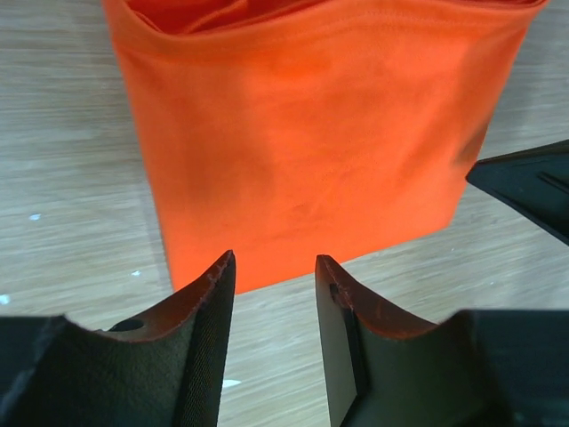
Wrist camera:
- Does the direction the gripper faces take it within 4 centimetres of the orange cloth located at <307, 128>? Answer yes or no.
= Yes
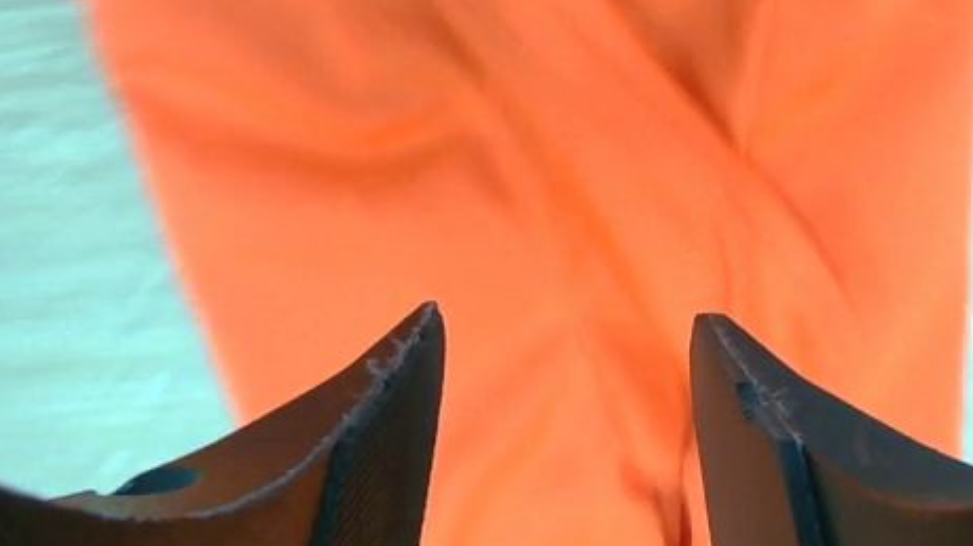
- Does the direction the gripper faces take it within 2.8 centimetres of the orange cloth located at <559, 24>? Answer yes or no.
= Yes
